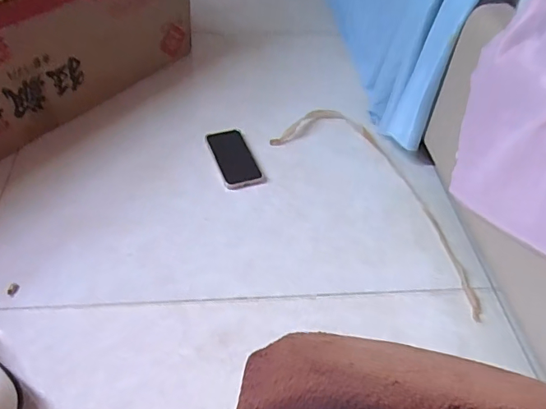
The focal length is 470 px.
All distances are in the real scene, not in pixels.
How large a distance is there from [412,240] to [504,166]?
211 mm

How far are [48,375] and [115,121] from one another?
0.528m

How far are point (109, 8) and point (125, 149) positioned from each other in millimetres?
273

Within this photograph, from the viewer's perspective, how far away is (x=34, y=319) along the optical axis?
2.142 ft

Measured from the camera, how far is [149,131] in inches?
36.58

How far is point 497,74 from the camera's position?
2.181 feet

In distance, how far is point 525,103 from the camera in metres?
0.616

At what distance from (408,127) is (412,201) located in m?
0.138

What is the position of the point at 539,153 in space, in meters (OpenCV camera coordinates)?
(0.319, -0.061, 0.585)

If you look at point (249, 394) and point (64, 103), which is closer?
point (249, 394)

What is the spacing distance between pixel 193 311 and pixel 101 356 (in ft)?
0.459

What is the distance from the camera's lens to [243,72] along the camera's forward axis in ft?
3.787

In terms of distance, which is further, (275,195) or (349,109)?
(349,109)

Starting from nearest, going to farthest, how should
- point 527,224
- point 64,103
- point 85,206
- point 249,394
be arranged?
1. point 249,394
2. point 527,224
3. point 85,206
4. point 64,103

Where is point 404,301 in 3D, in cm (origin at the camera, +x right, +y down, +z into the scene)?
(20.1, 15.0, 73.8)

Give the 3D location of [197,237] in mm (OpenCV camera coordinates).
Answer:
(-125, 55, 776)

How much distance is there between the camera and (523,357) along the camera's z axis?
683 mm

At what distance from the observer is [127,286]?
705mm

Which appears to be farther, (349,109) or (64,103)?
(349,109)

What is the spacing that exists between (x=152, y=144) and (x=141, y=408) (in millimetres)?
498

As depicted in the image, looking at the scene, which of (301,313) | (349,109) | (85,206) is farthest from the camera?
(349,109)

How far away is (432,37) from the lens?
0.792 meters

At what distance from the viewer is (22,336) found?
0.630 m
